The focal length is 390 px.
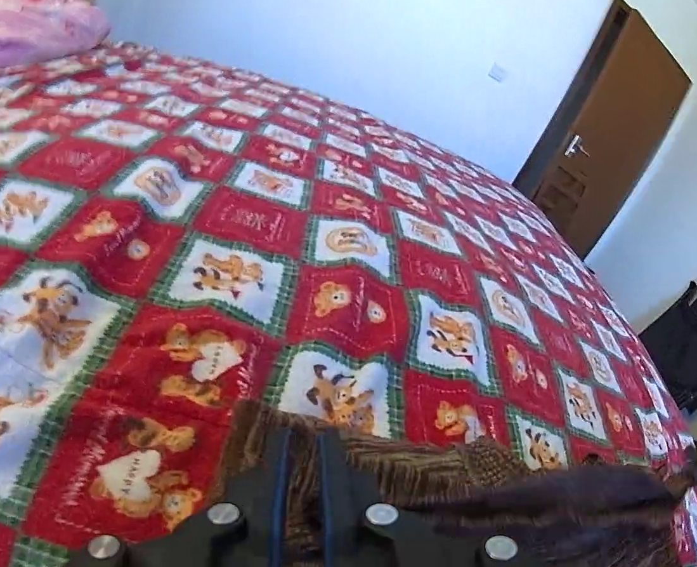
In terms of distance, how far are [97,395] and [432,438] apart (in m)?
0.194

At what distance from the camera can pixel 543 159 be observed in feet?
6.840

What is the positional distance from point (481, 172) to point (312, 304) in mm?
1069

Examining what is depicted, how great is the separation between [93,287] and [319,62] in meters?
2.027

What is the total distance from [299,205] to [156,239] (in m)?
0.170

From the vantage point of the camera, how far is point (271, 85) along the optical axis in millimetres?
980

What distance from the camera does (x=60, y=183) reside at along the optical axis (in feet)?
0.861

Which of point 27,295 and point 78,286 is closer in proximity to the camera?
point 27,295

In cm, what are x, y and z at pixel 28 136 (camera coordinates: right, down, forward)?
(-33.9, -18.1, 29.8)

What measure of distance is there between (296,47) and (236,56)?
32.3 cm

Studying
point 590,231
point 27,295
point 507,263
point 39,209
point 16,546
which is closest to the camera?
point 16,546

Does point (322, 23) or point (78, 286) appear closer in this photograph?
point (78, 286)

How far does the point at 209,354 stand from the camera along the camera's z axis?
0.207 metres

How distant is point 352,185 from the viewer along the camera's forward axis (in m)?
0.505

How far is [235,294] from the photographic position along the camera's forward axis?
258 mm

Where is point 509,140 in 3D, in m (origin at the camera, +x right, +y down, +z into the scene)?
(0.989, -0.888, 2.115)

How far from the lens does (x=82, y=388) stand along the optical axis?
0.503ft

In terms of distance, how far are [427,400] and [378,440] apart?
6.5 cm

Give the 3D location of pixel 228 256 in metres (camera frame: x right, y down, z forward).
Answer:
(-0.092, -0.022, 0.290)

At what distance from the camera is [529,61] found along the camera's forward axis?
1.824 m

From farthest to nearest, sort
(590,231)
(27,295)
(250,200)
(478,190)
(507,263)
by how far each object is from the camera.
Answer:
1. (590,231)
2. (478,190)
3. (507,263)
4. (250,200)
5. (27,295)

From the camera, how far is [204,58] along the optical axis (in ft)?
5.776

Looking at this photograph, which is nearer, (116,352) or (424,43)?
(116,352)
